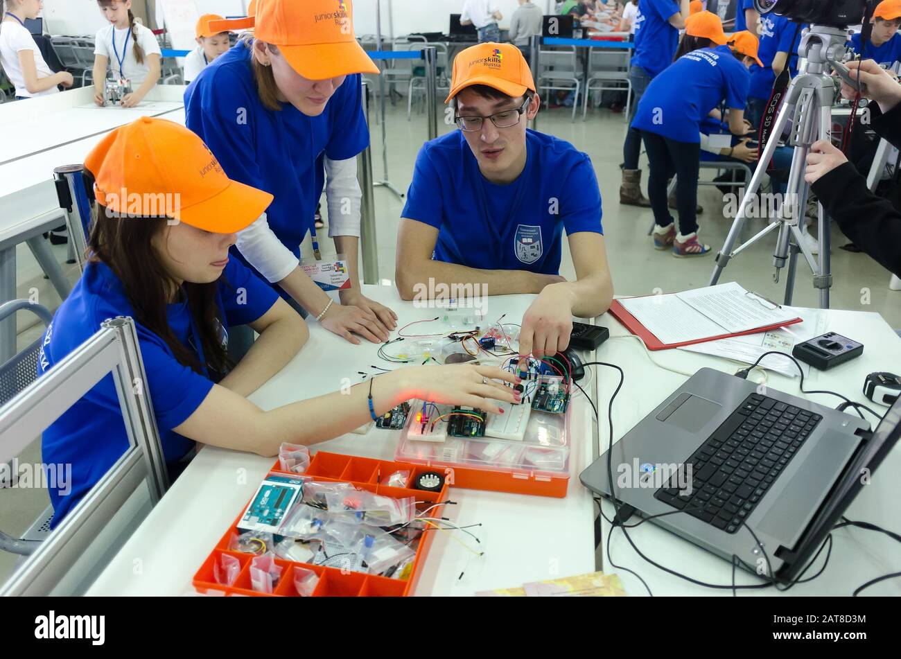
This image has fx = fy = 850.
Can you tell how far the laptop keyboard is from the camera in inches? 45.3 in
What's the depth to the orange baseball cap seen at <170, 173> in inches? 44.7 in
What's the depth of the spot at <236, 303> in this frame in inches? 58.2 in
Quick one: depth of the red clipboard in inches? 58.4 in
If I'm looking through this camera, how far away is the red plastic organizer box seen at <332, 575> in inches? 39.0 in
